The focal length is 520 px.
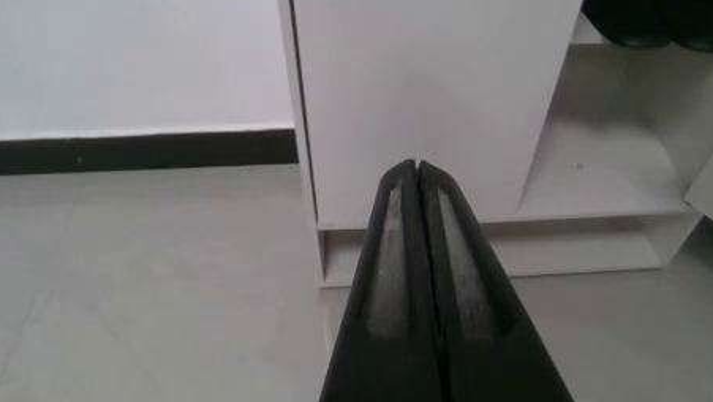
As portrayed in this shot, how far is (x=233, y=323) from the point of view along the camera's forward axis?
572mm

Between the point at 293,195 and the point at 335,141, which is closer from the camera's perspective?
the point at 335,141

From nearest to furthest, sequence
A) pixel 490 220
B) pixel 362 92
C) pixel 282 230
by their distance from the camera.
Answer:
1. pixel 362 92
2. pixel 490 220
3. pixel 282 230

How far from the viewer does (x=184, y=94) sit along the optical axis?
0.637m

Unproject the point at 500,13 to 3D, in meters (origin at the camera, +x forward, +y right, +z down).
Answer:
(0.351, 0.098, -0.128)

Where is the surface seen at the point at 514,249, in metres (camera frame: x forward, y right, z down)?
(0.619, 0.190, 0.058)

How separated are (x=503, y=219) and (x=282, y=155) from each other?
1.052 feet

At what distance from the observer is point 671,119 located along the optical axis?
1.818 ft

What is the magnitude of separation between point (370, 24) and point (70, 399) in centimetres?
46.6

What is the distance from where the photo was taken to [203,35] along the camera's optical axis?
1.921ft

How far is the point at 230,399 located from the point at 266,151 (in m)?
0.317

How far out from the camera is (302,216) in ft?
2.177

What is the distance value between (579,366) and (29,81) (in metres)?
0.702

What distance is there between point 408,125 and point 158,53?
34.1 centimetres

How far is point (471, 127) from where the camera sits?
424 millimetres

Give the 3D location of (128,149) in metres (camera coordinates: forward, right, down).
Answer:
(0.680, -0.296, -0.067)

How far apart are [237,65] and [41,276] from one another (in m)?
0.335

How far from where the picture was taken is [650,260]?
619 mm

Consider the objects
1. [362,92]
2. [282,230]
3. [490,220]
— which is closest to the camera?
[362,92]

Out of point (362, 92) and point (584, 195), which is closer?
point (362, 92)

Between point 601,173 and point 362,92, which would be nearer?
point 362,92

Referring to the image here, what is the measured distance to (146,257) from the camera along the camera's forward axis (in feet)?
2.051

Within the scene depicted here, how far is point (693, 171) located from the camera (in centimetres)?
52.3
